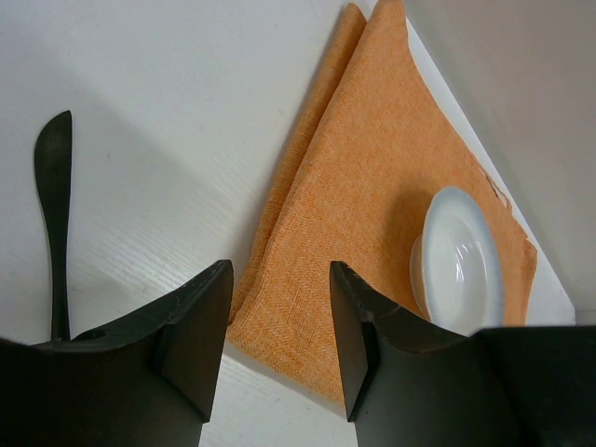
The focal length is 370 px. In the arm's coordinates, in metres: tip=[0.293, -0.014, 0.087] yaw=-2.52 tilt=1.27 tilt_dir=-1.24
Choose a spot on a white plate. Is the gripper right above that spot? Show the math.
White plate: pixel (453, 258)
Where the gripper would land: (194, 286)
Gap right in the image: about 0.295 m
Gap up in the image: about 0.048 m
Image right, in the arm's axes = (cos(yaw), sin(yaw)) = (cos(-2.52), sin(-2.52)) = (-0.813, -0.582)
Image up, in the arm's axes = (-sin(yaw), cos(yaw)) = (0.582, -0.813)
Move = gap right * image right + gap up * image up = 0.295 * (-0.813, -0.582) + 0.048 * (0.582, -0.813) = (-0.212, -0.211) m
Goal = tip + move = (0.293, -0.014) + (-0.212, -0.211) = (0.081, -0.225) m
Length of the move = sqrt((-0.212)^2 + (-0.211)^2) = 0.299 m
Lined up (within 0.02 m)? 0.299 >= 0.02, so no
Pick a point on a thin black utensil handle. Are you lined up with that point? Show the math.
Thin black utensil handle: pixel (52, 158)
Where the gripper would land: (194, 286)
Gap right in the image: about -0.078 m
Gap up in the image: about 0.056 m
Image right, in the arm's axes = (cos(yaw), sin(yaw)) = (cos(-2.52), sin(-2.52)) = (-0.813, -0.582)
Image up, in the arm's axes = (-sin(yaw), cos(yaw)) = (0.582, -0.813)
Move = gap right * image right + gap up * image up = -0.078 * (-0.813, -0.582) + 0.056 * (0.582, -0.813) = (0.096, 0.000) m
Goal = tip + move = (0.293, -0.014) + (0.096, 0.000) = (0.389, -0.014) m
Length of the move = sqrt(0.096^2 + 0.000^2) = 0.096 m
Lined up (within 0.02 m)? 0.096 >= 0.02, so no
